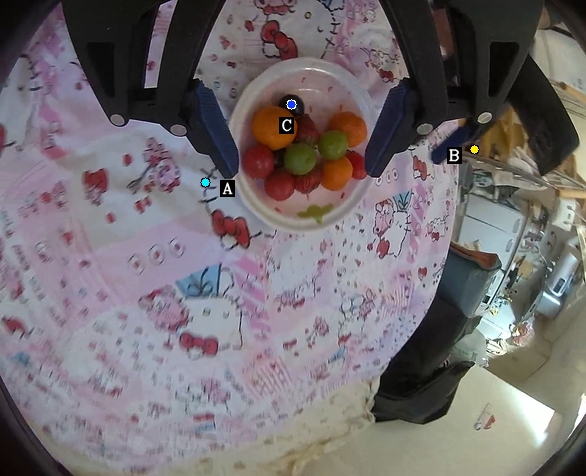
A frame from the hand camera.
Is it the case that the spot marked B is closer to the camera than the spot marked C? No.
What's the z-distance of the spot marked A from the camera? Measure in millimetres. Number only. 190
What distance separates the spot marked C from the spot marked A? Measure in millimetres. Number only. 114
